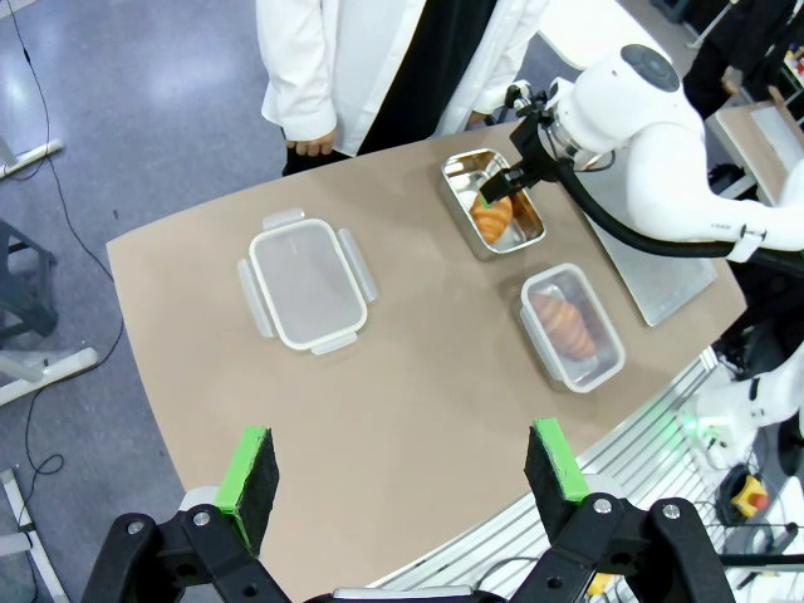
the lid at (x=317, y=307) span across = 12.9 centimetres
sensor-to-croissant at (x=562, y=320) distance = 68.3 centimetres
